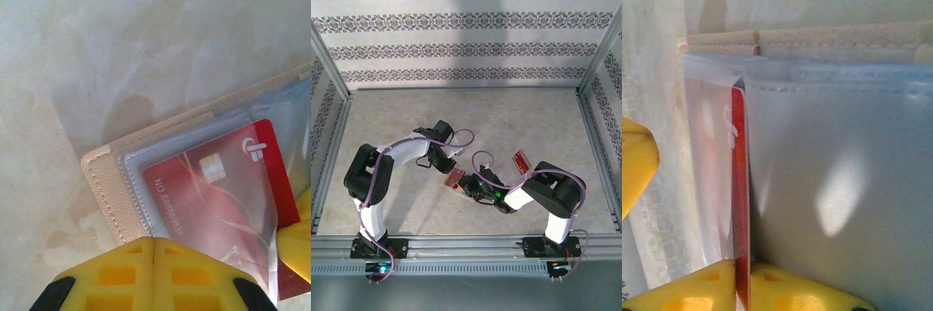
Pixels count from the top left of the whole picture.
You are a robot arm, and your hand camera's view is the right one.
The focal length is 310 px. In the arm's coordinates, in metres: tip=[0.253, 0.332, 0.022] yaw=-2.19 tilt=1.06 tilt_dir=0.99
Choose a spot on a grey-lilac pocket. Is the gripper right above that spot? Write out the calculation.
Grey-lilac pocket: at (861, 204)
Spot straight below the gripper: (784, 258)
Gap right in the picture ≈ 0.025 m
Gap up in the picture ≈ 0.036 m
Picture right, in the arm's axes = (cos(yaw), sin(yaw)) = (cos(-2.19), sin(-2.19)) = (-0.580, -0.814)
Picture up, in the arm's axes = (-sin(yaw), cos(yaw)) = (0.814, -0.580)
Move = gap right · picture right + gap up · picture up = 0.025 · (-0.580, -0.814) + 0.036 · (0.814, -0.580) = (0.015, -0.041) m
Target = tip + move = (0.253, 0.332) + (0.015, -0.041) = (0.268, 0.291) m
Distance to move = √(0.015² + (-0.041)²) = 0.044 m
Lined up (within 0.02 m)? 0.044 ≥ 0.02, so no
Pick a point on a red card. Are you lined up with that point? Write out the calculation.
Red card: at (740, 188)
Spot straight below the gripper: (784, 258)
Gap right in the picture ≈ -0.011 m
Gap up in the picture ≈ 0.023 m
Picture right, in the arm's axes = (cos(yaw), sin(yaw)) = (cos(-2.19), sin(-2.19)) = (-0.580, -0.814)
Picture up, in the arm's axes = (-sin(yaw), cos(yaw)) = (0.814, -0.580)
Move = gap right · picture right + gap up · picture up = -0.011 · (-0.580, -0.814) + 0.023 · (0.814, -0.580) = (0.025, -0.004) m
Target = tip + move = (0.253, 0.332) + (0.025, -0.004) = (0.278, 0.328) m
Distance to move = √(0.025² + (-0.004)²) = 0.025 m
Lined up (within 0.02 m)? 0.025 ≥ 0.02, so no
